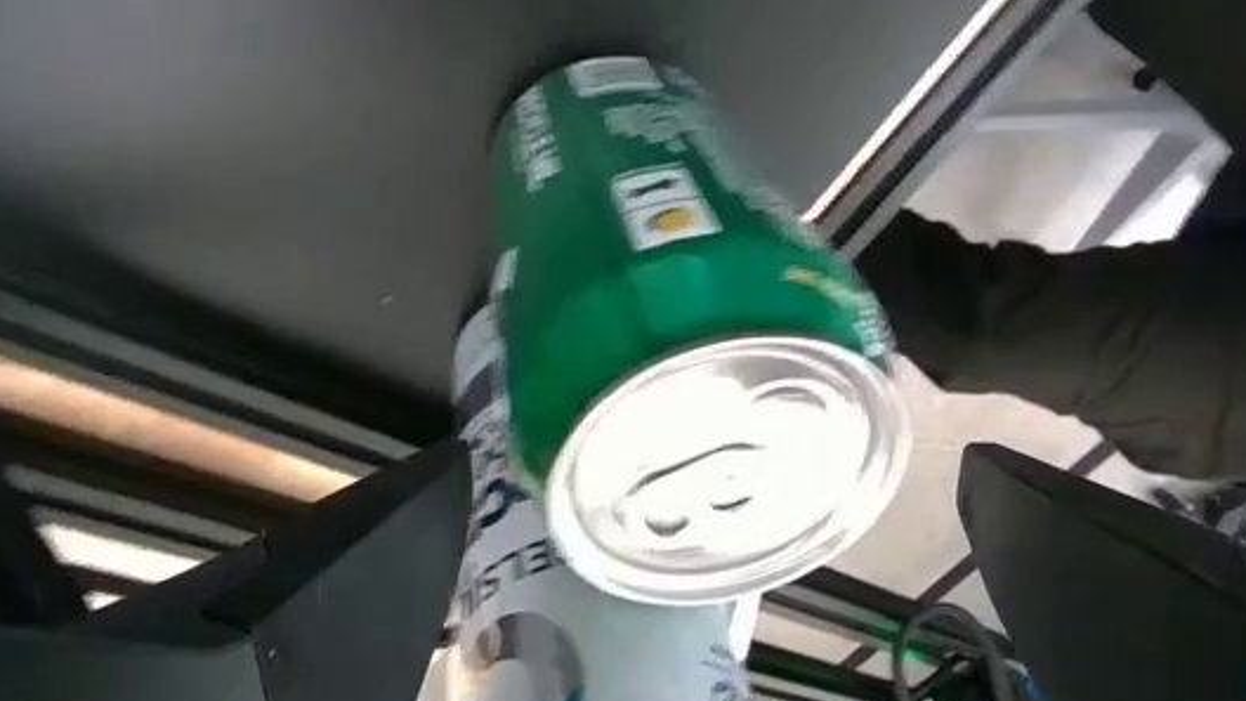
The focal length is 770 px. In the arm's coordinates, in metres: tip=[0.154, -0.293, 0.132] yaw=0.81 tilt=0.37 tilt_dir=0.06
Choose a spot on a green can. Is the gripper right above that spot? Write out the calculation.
Green can: pixel (685, 381)
Spot straight below the gripper: (706, 453)
Offset right in the picture ≈ -0.003 m
Offset up in the picture ≈ 0.014 m
Picture right, in the arm's axes = (cos(yaw), sin(yaw)) = (cos(0.81), sin(0.81)) = (0.689, 0.724)
Picture up, in the arm's axes = (-sin(yaw), cos(yaw)) = (-0.724, 0.689)
Move = offset right × picture right + offset up × picture up = -0.003 × (0.689, 0.724) + 0.014 × (-0.724, 0.689) = (-0.012, 0.007) m
Target = tip + move = (0.154, -0.293) + (-0.012, 0.007) = (0.142, -0.286) m
Length of the move = √((-0.012)² + 0.007²) = 0.014 m
Lined up (within 0.02 m)? 0.014 < 0.02, so yes
